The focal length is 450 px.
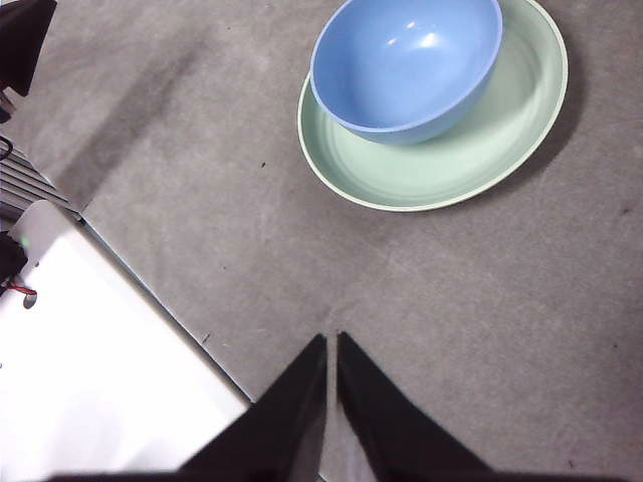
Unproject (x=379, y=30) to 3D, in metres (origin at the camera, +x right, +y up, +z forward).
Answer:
(0.040, 0.168, 0.364)

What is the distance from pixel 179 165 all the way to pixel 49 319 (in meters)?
0.20

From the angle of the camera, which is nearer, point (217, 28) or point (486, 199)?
point (486, 199)

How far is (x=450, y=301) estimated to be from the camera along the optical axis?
306 millimetres

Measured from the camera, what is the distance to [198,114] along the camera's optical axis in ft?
1.51

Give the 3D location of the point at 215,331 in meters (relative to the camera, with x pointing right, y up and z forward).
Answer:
(-0.093, -0.075, 0.370)

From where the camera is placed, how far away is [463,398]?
0.934 feet

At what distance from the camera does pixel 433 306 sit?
0.31 meters

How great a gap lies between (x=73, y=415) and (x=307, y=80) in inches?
13.92

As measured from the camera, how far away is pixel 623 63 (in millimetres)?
312

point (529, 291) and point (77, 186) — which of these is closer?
point (529, 291)

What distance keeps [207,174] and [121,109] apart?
0.17 meters

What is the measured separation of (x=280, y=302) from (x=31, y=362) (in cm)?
26.8

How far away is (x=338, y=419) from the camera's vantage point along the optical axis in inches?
12.18

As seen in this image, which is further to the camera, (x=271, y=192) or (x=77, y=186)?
(x=77, y=186)

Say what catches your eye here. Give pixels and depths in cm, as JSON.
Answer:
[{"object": "blue bowl", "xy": [406, 62], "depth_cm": 37.0}, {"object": "green plate", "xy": [451, 162], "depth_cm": 33.6}]

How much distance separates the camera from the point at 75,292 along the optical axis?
441mm

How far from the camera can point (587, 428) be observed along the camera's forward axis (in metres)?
0.26
